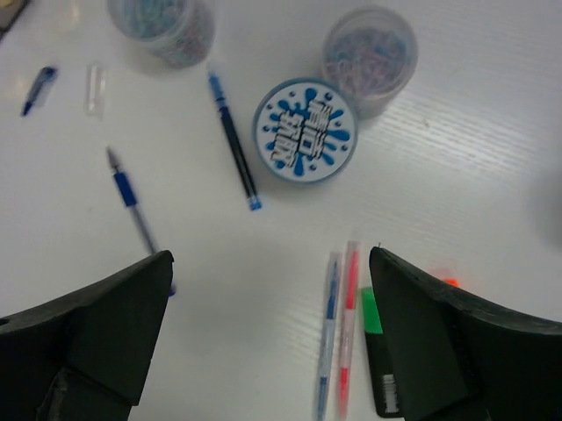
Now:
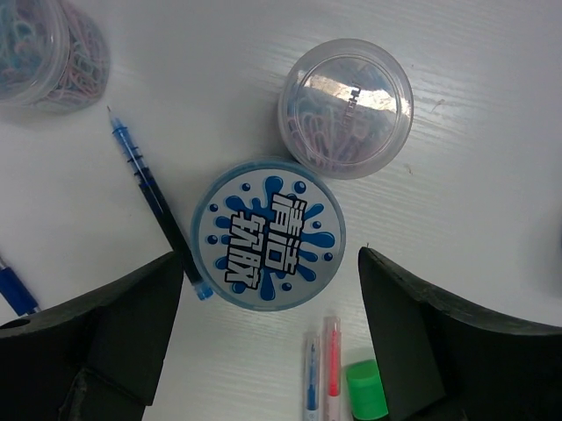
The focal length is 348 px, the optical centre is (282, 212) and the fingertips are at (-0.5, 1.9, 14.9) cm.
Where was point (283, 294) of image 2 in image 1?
[310, 172]
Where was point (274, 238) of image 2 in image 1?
[307, 131]
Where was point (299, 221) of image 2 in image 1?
[325, 120]
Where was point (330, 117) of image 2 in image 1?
[358, 62]
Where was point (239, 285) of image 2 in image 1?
[280, 163]
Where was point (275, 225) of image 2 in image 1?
[309, 122]
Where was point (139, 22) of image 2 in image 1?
[237, 9]
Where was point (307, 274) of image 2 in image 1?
[329, 160]
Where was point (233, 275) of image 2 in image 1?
[277, 155]
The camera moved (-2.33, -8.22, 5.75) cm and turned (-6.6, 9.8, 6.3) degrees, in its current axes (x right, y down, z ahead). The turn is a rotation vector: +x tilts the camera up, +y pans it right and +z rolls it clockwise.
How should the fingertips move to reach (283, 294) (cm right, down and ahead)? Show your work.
In image 1: (310, 172)
Lens distortion: small
With the camera's turn undone = (310, 172) rotated by (6.6, -9.8, -6.3) degrees = (243, 131)
Shift in y = 131 - 294 = -163 px
Pixels from centre = 131 - 212 = -81 px
Depth = (focal length · move down - pixels from centre · move ahead) / shift = (348 · (-8.22) - (-81) · 5.75) / (-163) = (-2860.56 - (-465.75)) / (-163) = -2394.81 / (-163) = 14.7 cm
Right of the camera = (x - centre x) · depth / focal length = (283 - 282) · 14.7 / 348 = 0.0 cm
Down from the camera = (y - centre y) · depth / focal length = (294 - 212) · 14.7 / 348 = 3.5 cm
From the fingertips = (right, down, depth) - fingertips = (0.0, 3.5, 14.7) - (-0.5, 1.9, 14.9) = (0.5, 1.6, -0.2) cm
Would closing now pinch that exact spot? yes
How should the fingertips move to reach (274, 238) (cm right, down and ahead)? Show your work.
In image 1: (307, 131)
Lens distortion: small
With the camera's turn undone = (307, 131) rotated by (6.6, -9.8, -6.3) degrees = (236, 88)
Shift in y = 88 - 238 = -150 px
Pixels from centre = 88 - 212 = -124 px
Depth = (focal length · move down - pixels from centre · move ahead) / shift = (348 · (-8.22) - (-124) · 5.75) / (-150) = (-2860.56 - (-713)) / (-150) = -2147.56 / (-150) = 14.3 cm
Right of the camera = (x - centre x) · depth / focal length = (274 - 282) · 14.3 / 348 = -0.3 cm
Down from the camera = (y - centre y) · depth / focal length = (238 - 212) · 14.3 / 348 = 1.1 cm
From the fingertips = (right, down, depth) - fingertips = (-0.3, 1.1, 14.3) - (-0.5, 1.9, 14.9) = (0.2, -0.8, -0.6) cm
Would closing now pinch that exact spot? maybe
